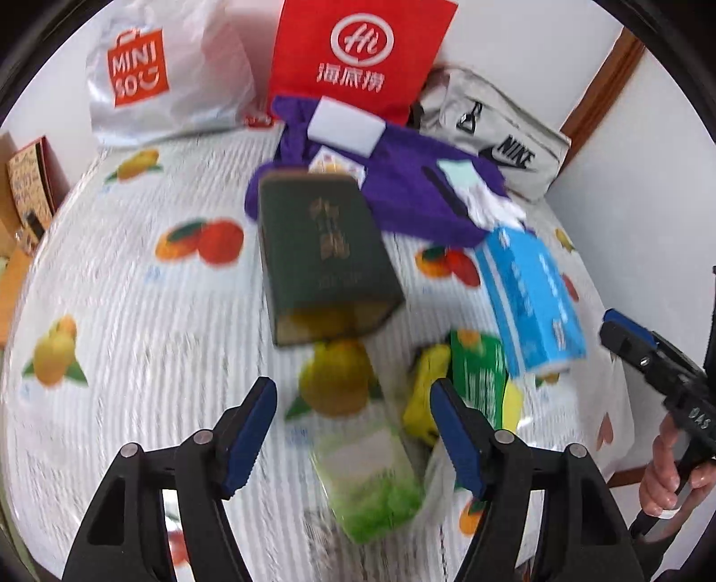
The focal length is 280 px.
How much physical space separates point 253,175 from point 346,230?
0.113m

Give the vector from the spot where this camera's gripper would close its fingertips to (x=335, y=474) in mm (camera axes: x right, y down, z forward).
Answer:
(-10, 56, 3)

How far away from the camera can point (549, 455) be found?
64 millimetres

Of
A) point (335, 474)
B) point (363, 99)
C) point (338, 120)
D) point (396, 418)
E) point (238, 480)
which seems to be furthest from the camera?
point (363, 99)

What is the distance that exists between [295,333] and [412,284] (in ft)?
0.423

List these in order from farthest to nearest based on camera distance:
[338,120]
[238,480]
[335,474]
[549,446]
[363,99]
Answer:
[363,99], [338,120], [549,446], [335,474], [238,480]

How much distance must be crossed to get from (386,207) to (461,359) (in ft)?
0.494

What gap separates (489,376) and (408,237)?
6.39 inches

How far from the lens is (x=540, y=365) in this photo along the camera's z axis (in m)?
0.198

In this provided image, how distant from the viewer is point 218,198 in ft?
0.774

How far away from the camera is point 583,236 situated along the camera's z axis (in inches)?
20.51

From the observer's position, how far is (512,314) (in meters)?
0.239

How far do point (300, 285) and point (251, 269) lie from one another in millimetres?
87

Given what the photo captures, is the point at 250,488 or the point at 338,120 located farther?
the point at 338,120

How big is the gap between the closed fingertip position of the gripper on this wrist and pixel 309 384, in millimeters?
63

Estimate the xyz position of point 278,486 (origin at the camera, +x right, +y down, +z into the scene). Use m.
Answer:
(-0.048, 0.111, 0.144)

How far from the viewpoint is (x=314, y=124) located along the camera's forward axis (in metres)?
0.260

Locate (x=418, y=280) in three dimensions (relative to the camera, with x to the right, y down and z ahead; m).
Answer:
(0.062, -0.029, 0.256)

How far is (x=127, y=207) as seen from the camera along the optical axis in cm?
20.1

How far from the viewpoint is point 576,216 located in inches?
20.97

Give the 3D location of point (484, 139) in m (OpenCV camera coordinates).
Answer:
(0.221, -0.288, 0.359)

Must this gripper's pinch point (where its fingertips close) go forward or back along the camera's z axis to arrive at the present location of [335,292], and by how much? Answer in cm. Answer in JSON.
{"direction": "forward", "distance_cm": 1.9}

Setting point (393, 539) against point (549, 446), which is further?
point (549, 446)

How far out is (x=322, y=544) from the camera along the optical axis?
0.131m

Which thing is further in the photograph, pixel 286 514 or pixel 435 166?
pixel 435 166

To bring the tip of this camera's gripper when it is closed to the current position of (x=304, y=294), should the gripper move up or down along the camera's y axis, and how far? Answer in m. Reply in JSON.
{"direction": "up", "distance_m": 0.043}
